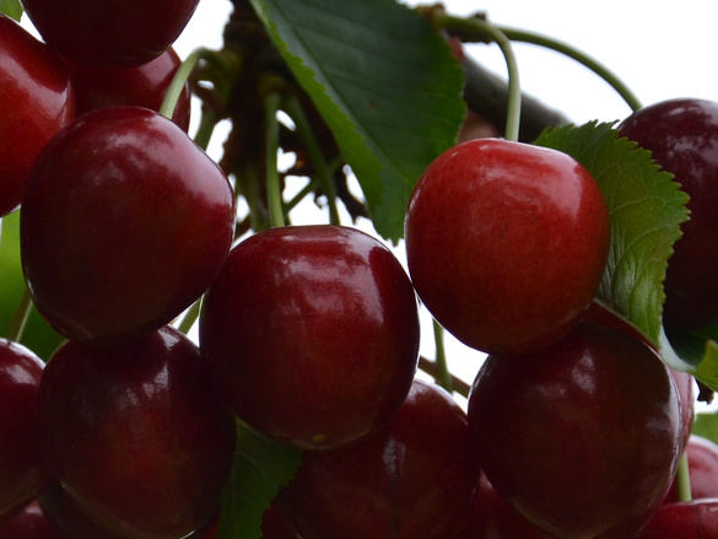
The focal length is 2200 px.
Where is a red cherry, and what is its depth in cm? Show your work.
Location: (122, 226)
Edges: (80, 339), (161, 118)
Size in the image = √((161 - 80)² + (339 - 118)²) = 235 px
Physical size ≈ 2.5 cm
Depth = focal length · physical size / size in the image = 2200 · 2.5 / 235 = 23.4 cm
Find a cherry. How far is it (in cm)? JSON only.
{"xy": [716, 205], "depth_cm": 23.9}
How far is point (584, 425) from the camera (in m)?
0.234
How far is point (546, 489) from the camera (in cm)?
23.7
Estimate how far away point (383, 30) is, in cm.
28.5
